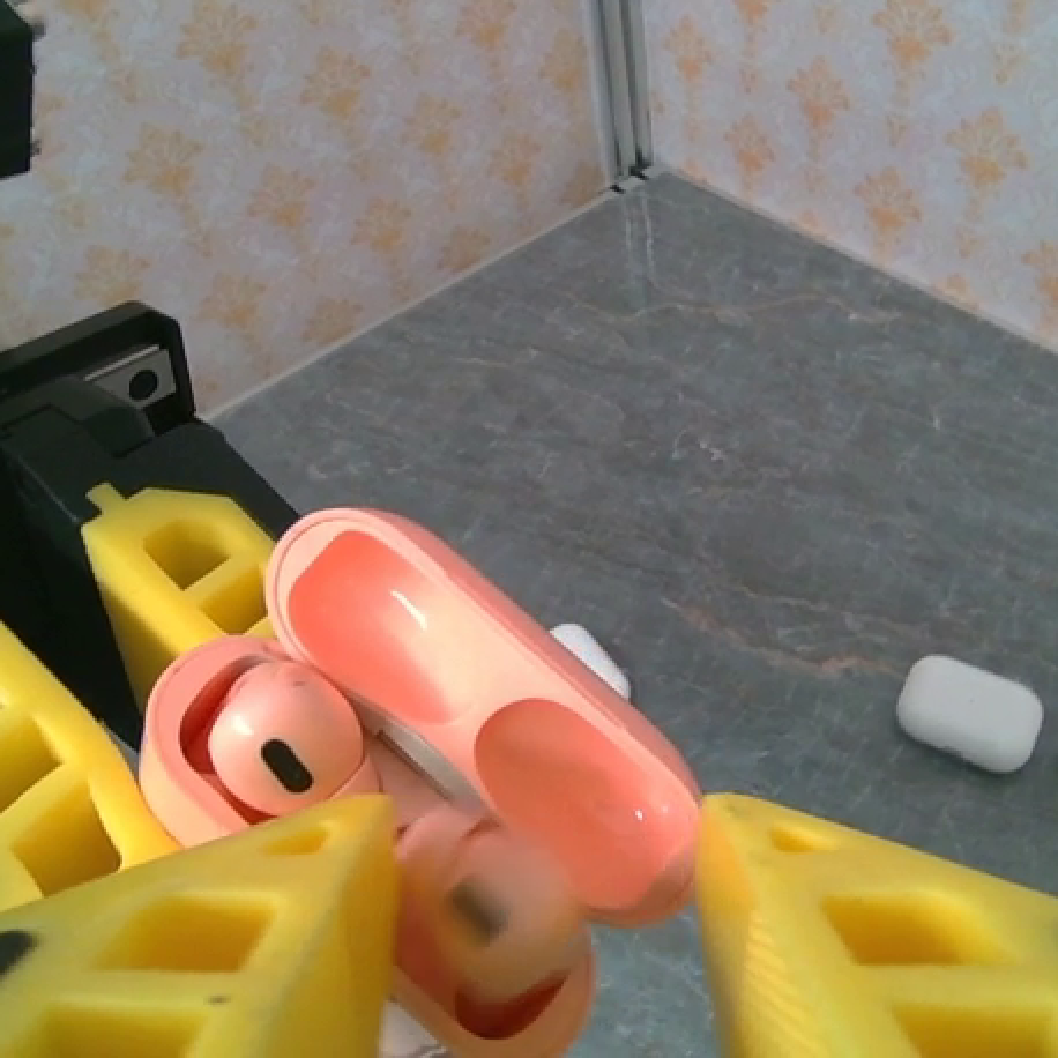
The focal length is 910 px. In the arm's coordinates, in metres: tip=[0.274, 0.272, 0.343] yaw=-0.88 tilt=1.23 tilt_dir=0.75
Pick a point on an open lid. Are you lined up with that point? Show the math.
Open lid: at (479, 701)
Spot straight below the gripper: (557, 858)
Error right in the image ≈ -0.008 m
Error up in the image ≈ 0.014 m
Image right, in the arm's axes = (cos(yaw), sin(yaw)) = (cos(-0.88), sin(-0.88)) = (0.637, -0.771)
Image up, in the arm's axes = (-sin(yaw), cos(yaw)) = (0.771, 0.637)
Move = error right × image right + error up × image up = -0.008 × (0.637, -0.771) + 0.014 × (0.771, 0.637) = (0.006, 0.015) m
Target = tip + move = (0.274, 0.272) + (0.006, 0.015) = (0.280, 0.287) m
Length of the move = √(0.006² + 0.015²) = 0.016 m
Lined up (within 0.02 m)? 0.016 < 0.02, so yes
